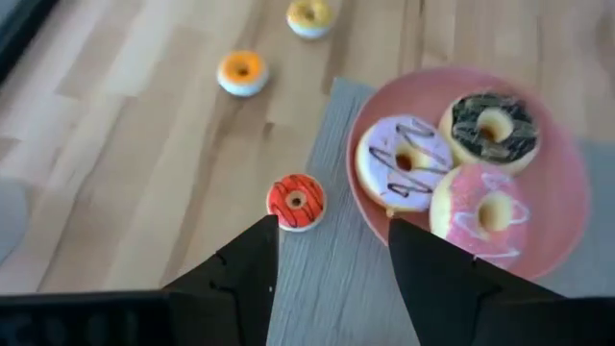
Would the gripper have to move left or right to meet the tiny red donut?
left
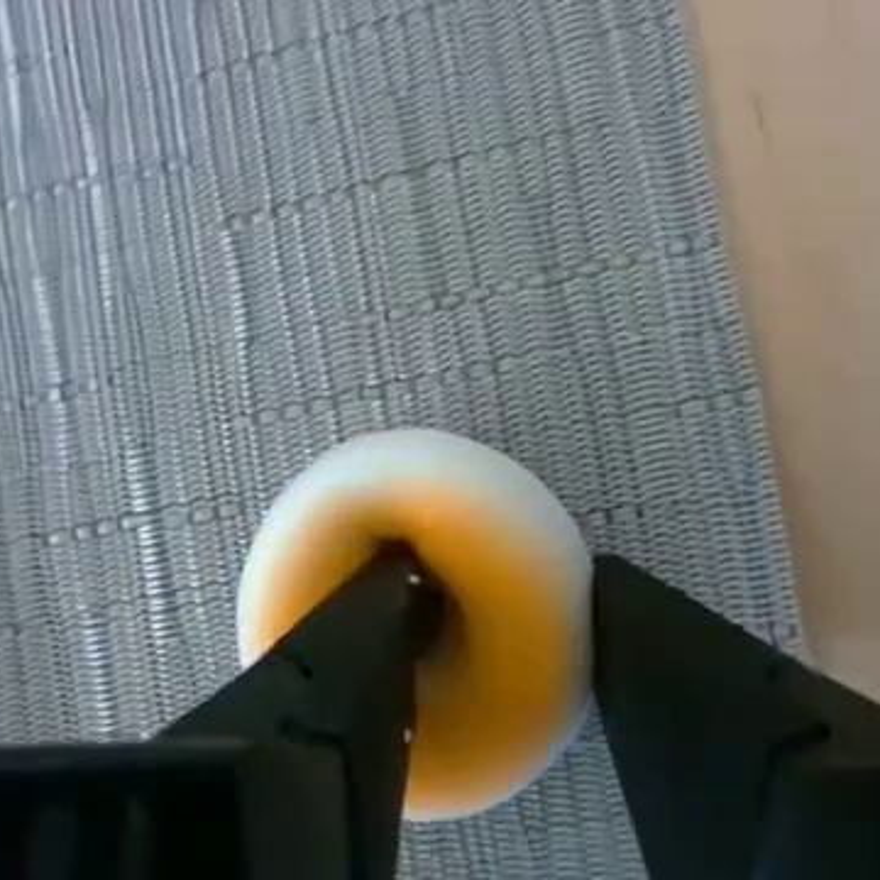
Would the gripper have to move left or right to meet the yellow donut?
left
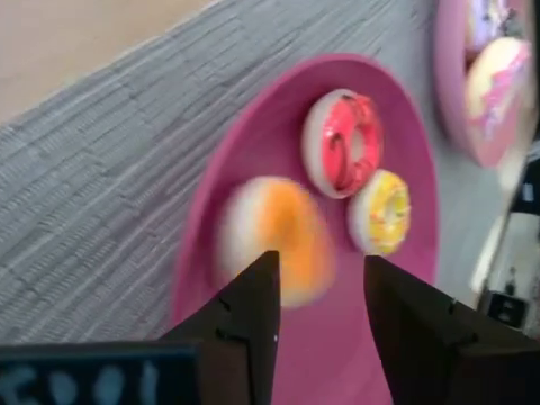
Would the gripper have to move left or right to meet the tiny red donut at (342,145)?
right
